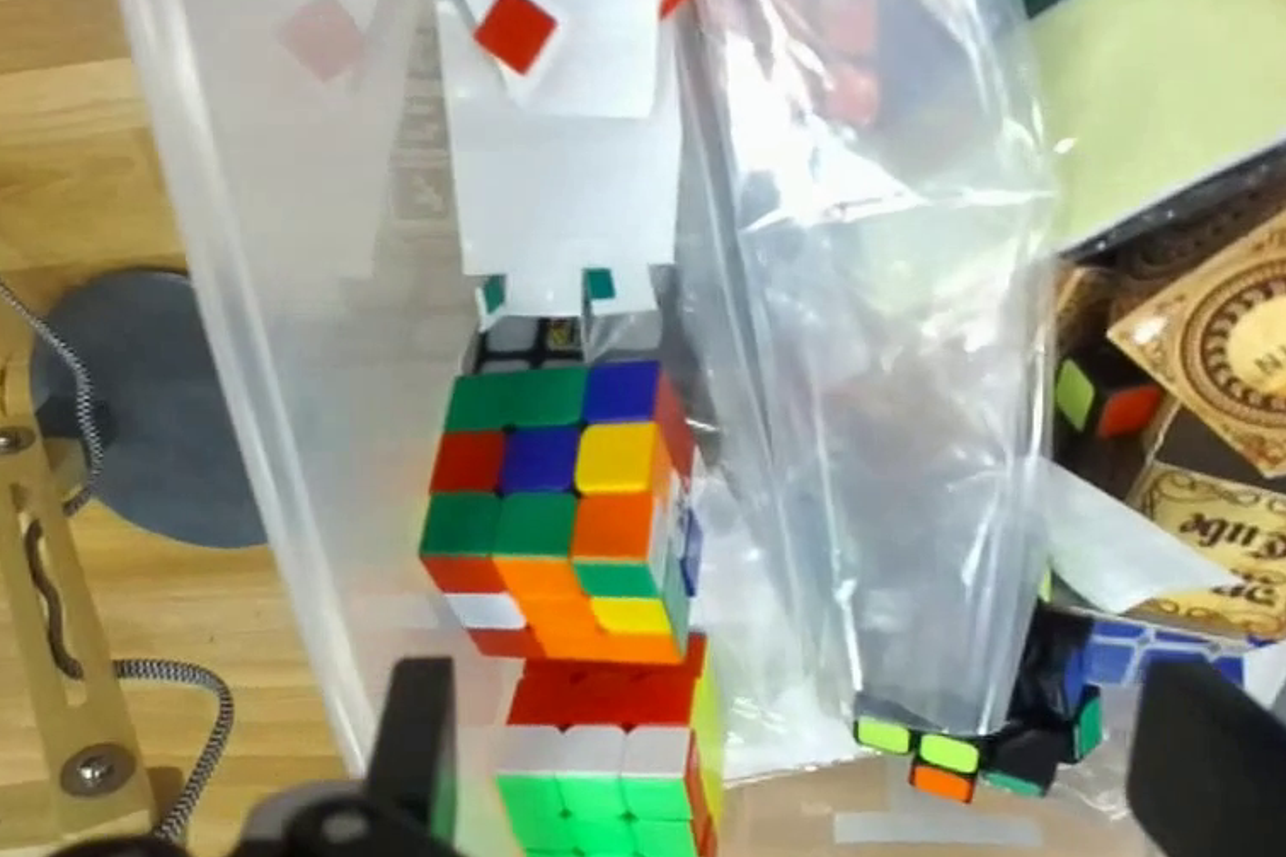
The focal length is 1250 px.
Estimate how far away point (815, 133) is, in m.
0.301
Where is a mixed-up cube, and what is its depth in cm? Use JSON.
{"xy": [562, 544], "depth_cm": 28.3}
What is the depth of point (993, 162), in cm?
28.9
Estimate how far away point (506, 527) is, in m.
0.289
